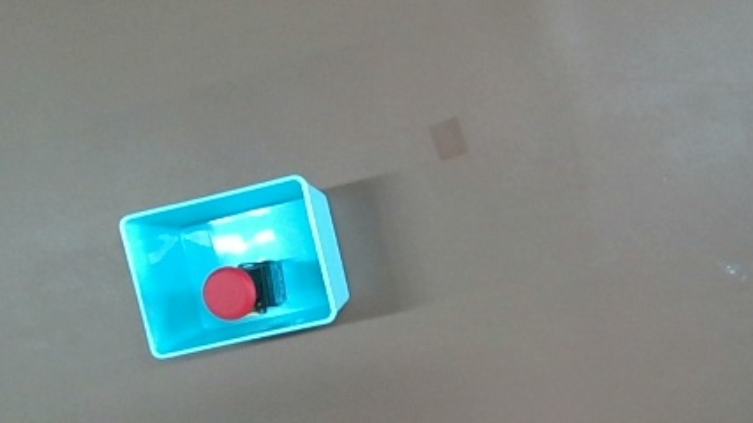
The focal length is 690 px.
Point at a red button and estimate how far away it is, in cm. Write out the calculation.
Pixel: (230, 289)
Edge pixels: (203, 293), (256, 293)
Apparent size = 256 − 203 = 53 px
Actual size ≈ 3.8 cm
Depth = focal length × actual size ÷ apparent size = 690 × 3.8 ÷ 53 = 49.5 cm
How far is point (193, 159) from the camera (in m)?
0.562
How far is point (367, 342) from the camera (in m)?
0.562
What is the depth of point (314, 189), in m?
0.514
